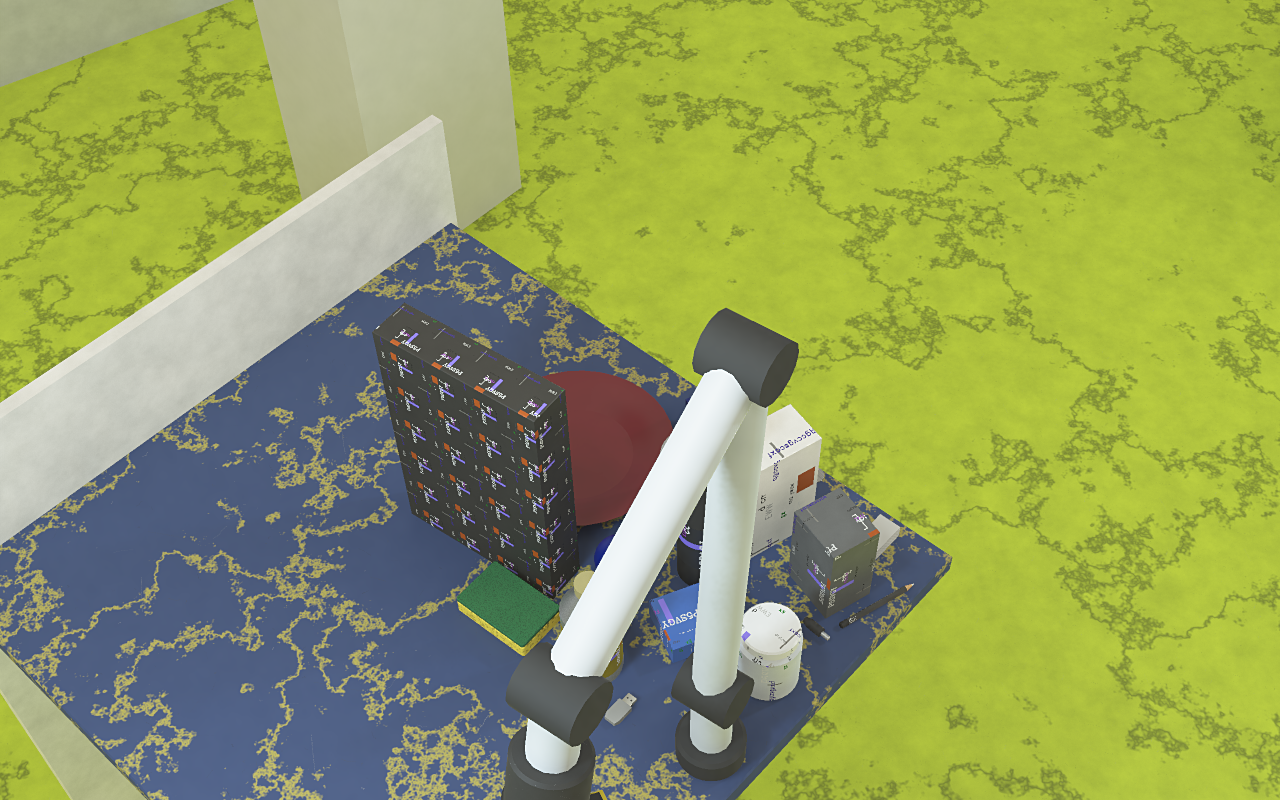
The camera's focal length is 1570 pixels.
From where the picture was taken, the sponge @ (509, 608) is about 1.76 m away.
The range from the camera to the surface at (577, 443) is 1.94 m.
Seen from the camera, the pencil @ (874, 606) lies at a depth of 1.78 m.
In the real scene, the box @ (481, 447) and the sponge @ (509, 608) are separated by 0.21 m, point to point.
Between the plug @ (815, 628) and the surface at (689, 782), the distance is 0.23 m.
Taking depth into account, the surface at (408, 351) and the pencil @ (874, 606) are 0.60 m apart.
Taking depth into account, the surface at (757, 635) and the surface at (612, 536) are 0.23 m apart.
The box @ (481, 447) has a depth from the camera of 1.66 m.
